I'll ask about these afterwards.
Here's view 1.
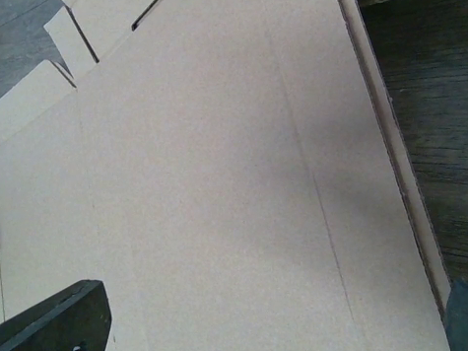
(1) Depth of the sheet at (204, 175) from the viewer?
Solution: Estimated at 175 mm.
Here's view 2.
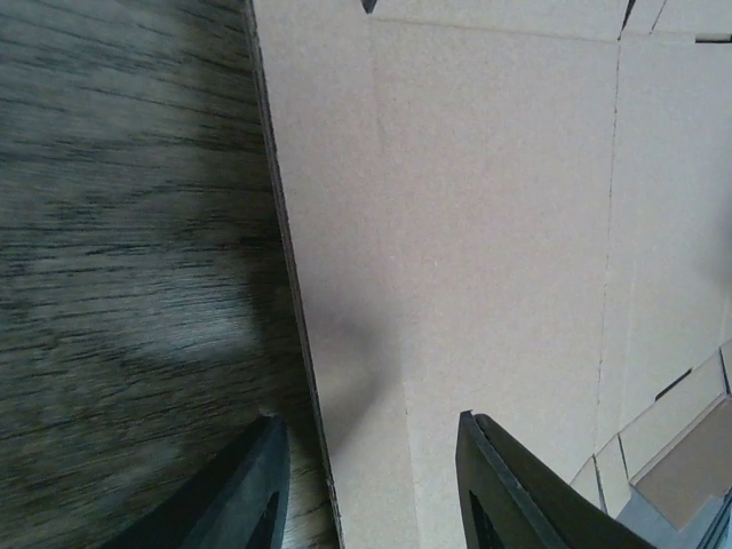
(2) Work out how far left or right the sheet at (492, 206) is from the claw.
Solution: About 35 mm right, I think.
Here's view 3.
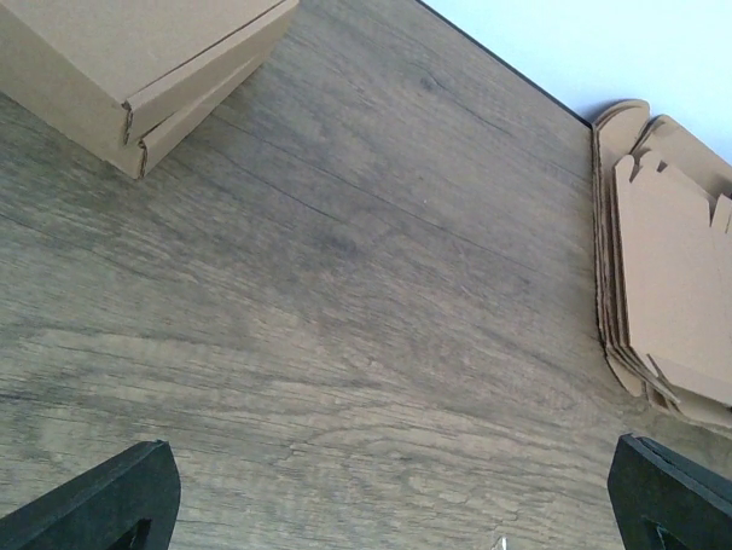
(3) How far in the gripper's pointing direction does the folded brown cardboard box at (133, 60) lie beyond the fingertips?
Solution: About 162 mm along the axis.
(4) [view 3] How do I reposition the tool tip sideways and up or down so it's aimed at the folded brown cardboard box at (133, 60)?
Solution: Translate 116 mm left and 78 mm up.
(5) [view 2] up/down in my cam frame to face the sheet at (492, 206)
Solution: Up, in its own frame.
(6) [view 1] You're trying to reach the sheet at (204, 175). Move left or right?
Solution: Left, that's it.
